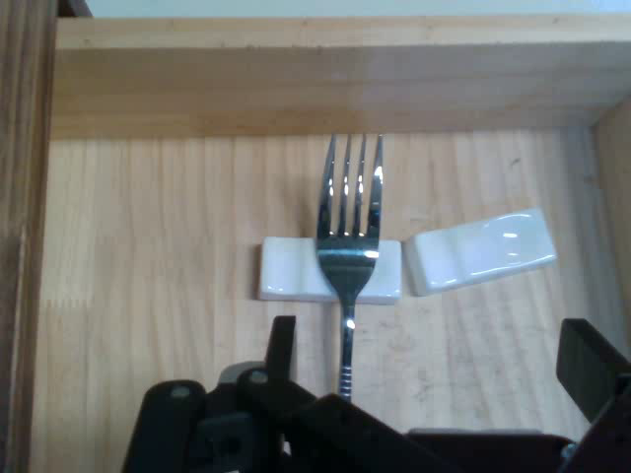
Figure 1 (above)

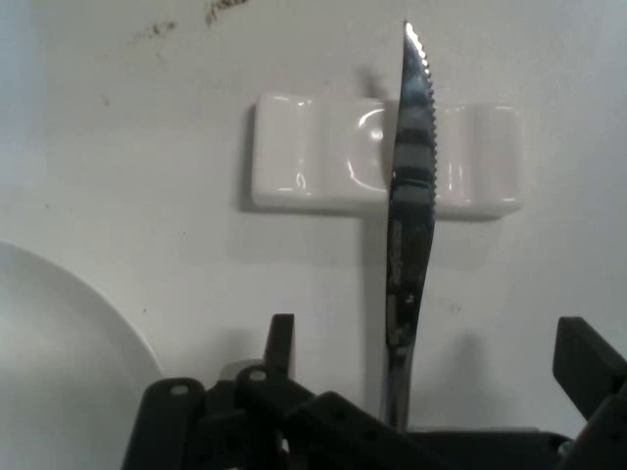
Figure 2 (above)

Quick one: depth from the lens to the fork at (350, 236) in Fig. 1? 30.3 centimeters
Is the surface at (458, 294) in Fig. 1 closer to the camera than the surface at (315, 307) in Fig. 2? no
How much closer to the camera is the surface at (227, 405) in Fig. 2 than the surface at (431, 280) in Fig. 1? 17.9 centimeters
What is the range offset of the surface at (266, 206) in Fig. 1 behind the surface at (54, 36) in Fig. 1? 8.3 centimeters
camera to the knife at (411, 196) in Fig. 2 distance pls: 22.3 centimeters
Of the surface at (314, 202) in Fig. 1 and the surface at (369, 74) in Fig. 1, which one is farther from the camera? the surface at (314, 202) in Fig. 1
